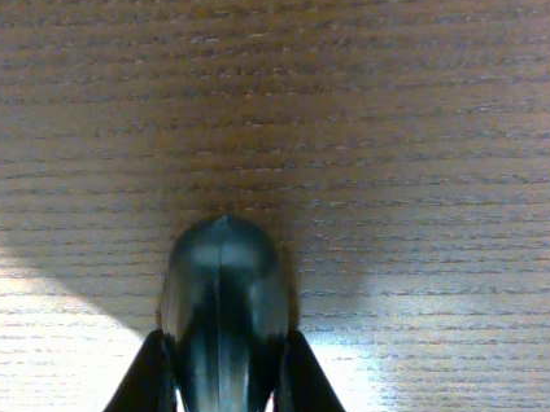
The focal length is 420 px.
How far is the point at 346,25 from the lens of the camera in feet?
0.224

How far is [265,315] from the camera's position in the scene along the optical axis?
0.081m

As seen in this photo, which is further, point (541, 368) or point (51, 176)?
point (541, 368)

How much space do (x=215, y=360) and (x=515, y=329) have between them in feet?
0.217

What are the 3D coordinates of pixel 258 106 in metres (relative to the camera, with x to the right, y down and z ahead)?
(-0.003, -0.017, 0.073)

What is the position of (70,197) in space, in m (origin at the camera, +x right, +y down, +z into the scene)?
(-0.041, -0.002, 0.080)

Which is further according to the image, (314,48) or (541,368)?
(541,368)

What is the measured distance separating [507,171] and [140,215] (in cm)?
6.9

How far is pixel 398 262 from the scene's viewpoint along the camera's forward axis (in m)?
0.089

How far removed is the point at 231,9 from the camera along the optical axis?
0.218ft

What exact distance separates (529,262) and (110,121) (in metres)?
0.086

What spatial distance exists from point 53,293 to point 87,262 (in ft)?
0.041

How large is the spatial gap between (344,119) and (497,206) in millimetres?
35

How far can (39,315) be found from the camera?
3.64 inches

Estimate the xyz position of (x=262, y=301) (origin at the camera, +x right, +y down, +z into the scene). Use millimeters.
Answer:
(-3, 18, 80)

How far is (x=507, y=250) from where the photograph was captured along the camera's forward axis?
0.088 meters

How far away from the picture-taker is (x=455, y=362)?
101 mm

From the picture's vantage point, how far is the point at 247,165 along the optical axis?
0.257 feet

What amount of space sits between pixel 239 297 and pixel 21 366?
0.214 ft

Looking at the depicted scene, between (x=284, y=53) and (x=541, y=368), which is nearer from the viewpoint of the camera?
(x=284, y=53)

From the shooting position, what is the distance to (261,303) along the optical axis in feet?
0.261
